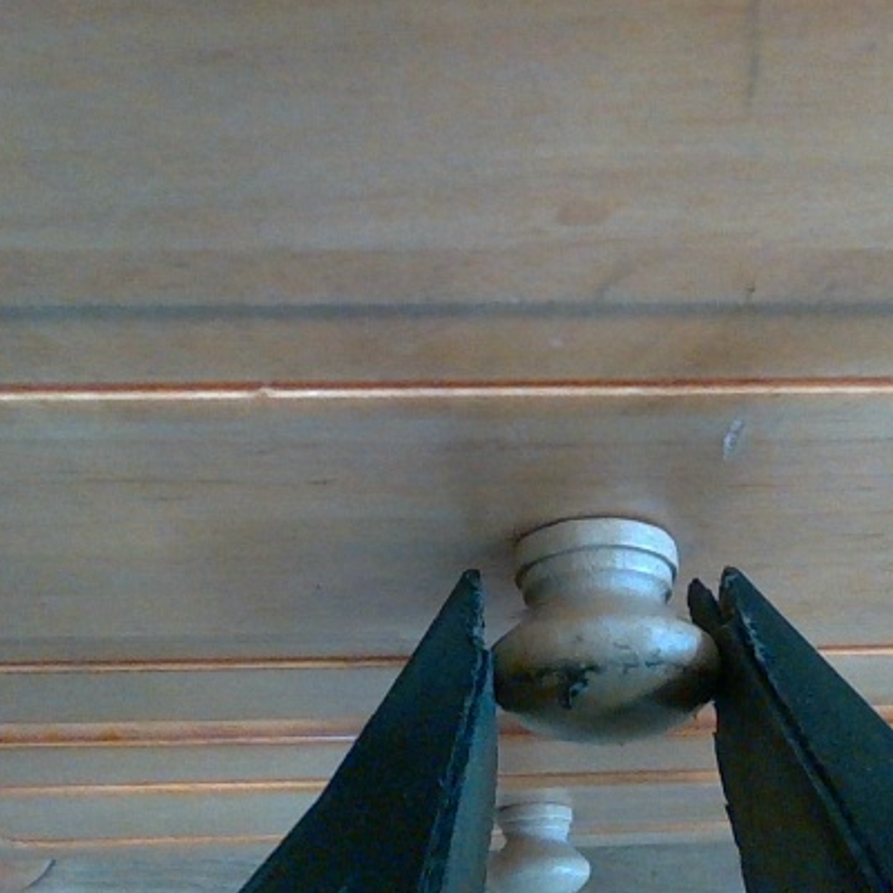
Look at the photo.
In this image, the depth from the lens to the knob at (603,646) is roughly 8.4 centimetres.
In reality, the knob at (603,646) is 1.9 centimetres wide.
